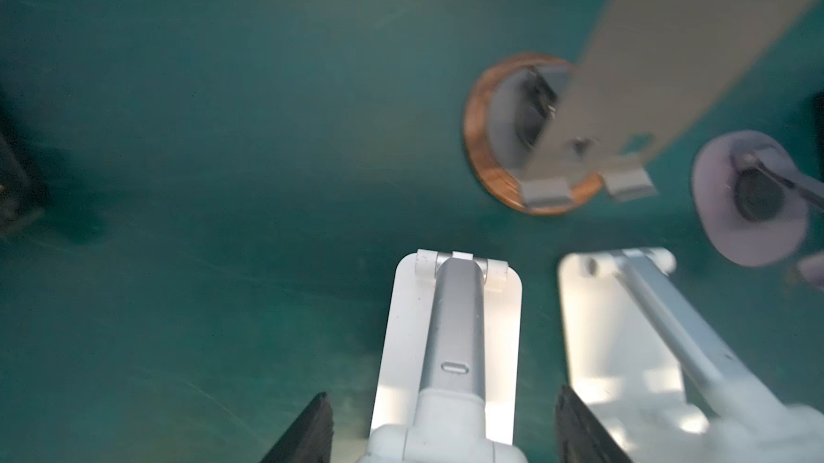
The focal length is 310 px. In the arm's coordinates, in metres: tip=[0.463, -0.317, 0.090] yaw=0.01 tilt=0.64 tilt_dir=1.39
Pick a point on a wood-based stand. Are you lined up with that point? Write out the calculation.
Wood-based stand: at (483, 171)
Going straight down, the gripper lands at: (436, 407)
Gap right in the picture: about 0.039 m
Gap up in the picture: about 0.094 m
Picture right, in the arm's axes = (cos(yaw), sin(yaw)) = (cos(0.01), sin(0.01)) = (1.000, 0.010)
Picture up, in the arm's axes = (-sin(yaw), cos(yaw)) = (-0.010, 1.000)
Move = gap right * picture right + gap up * picture up = 0.039 * (1.000, 0.010) + 0.094 * (-0.010, 1.000) = (0.038, 0.094) m
Goal = tip + move = (0.463, -0.317) + (0.038, 0.094) = (0.501, -0.223) m
Distance to move = sqrt(0.038^2 + 0.094^2) = 0.101 m
Lined up (within 0.02 m)? 0.101 >= 0.02, so no
